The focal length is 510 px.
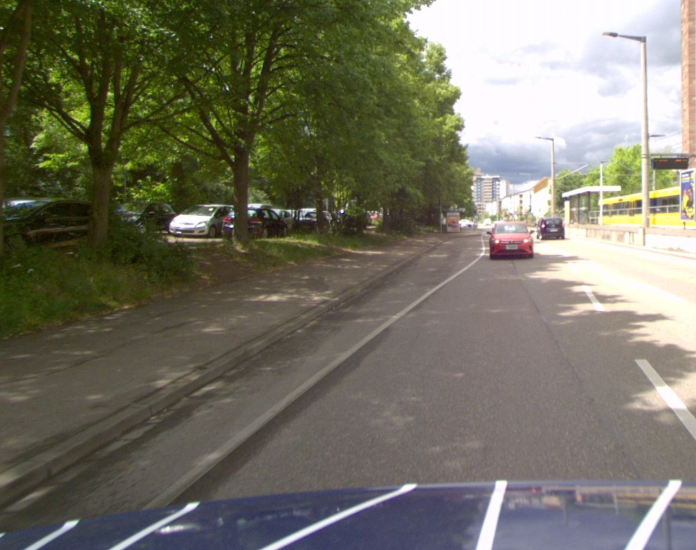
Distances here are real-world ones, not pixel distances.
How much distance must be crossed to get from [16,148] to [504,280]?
40589 mm

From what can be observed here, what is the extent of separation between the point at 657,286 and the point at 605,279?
1712 mm

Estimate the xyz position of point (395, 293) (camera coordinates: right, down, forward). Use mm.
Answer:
(1225, 424, 12352)

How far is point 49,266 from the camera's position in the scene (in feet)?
37.5

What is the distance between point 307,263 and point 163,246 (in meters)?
6.14

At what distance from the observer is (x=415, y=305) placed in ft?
34.4

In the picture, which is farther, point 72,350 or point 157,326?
point 157,326

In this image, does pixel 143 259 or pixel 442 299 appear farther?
pixel 143 259

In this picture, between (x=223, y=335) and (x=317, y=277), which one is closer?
(x=223, y=335)

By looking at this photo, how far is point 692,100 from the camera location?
47098 millimetres

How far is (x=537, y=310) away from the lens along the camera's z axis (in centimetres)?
874

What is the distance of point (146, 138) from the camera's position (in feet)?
67.0

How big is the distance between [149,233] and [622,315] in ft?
31.7

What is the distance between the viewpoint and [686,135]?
50105 mm

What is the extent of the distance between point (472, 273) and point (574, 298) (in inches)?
233

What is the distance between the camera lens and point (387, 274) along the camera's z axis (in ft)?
51.7

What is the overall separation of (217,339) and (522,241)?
46.3 ft

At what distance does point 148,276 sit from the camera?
11.6m

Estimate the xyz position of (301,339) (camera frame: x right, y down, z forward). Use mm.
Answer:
(-544, 927, 8212)

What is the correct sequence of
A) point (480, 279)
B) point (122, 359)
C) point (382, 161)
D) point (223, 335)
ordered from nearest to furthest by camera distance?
1. point (122, 359)
2. point (223, 335)
3. point (480, 279)
4. point (382, 161)

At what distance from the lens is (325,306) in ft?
34.2

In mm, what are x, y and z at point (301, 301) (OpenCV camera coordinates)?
(-748, 489, 10951)

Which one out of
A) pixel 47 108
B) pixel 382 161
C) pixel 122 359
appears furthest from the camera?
pixel 382 161
